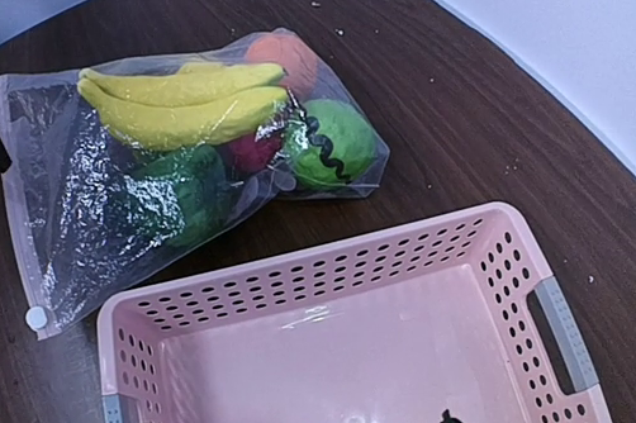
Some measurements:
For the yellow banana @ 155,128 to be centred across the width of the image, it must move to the right.
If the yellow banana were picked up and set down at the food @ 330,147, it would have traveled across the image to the right.
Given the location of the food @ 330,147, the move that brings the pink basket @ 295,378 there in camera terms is 0.027 meters to the right, 0.174 meters up and 0.026 meters forward.
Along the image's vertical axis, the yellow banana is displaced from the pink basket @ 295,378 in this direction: up.
